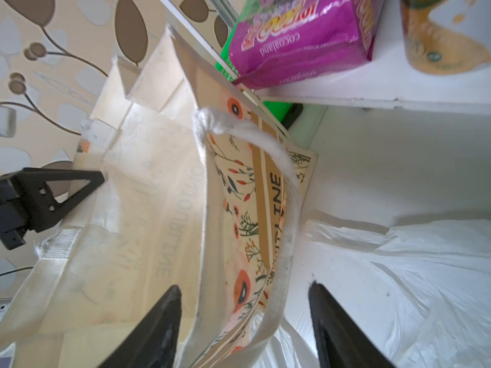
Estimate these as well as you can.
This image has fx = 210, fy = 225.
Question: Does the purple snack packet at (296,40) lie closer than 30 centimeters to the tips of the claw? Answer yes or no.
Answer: Yes

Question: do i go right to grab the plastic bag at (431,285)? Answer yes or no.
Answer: Yes

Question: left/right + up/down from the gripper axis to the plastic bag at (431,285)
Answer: 21.0 centimeters to the right; 11.7 centimeters down

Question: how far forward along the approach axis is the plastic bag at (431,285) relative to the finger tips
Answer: Approximately 9.1 centimeters

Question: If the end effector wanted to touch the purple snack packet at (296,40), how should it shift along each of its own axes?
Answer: 4.7 centimeters to the right; 10.7 centimeters up; 14.8 centimeters forward

